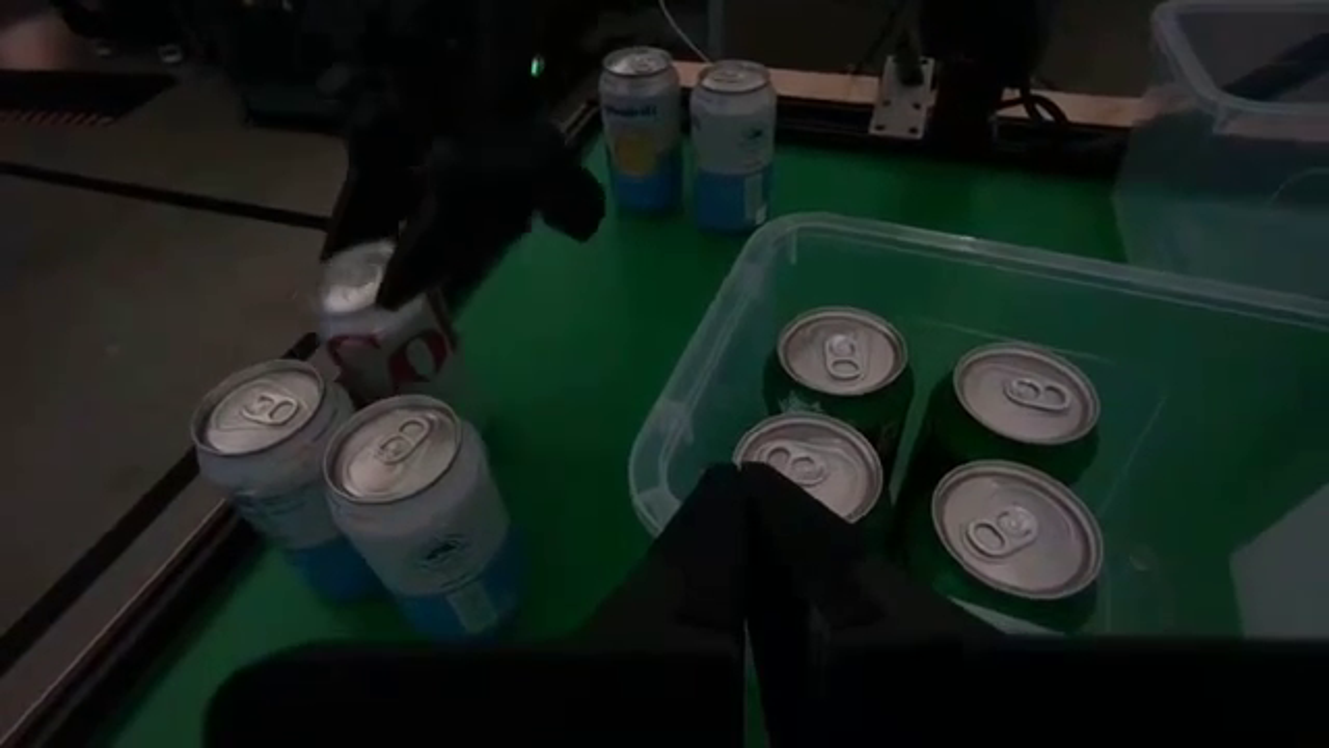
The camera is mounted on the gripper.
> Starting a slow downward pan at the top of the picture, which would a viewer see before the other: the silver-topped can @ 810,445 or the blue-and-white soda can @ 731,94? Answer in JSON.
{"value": "the blue-and-white soda can"}
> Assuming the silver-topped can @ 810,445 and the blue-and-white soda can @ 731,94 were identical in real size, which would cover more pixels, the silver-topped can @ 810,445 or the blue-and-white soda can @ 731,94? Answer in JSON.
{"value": "the silver-topped can"}
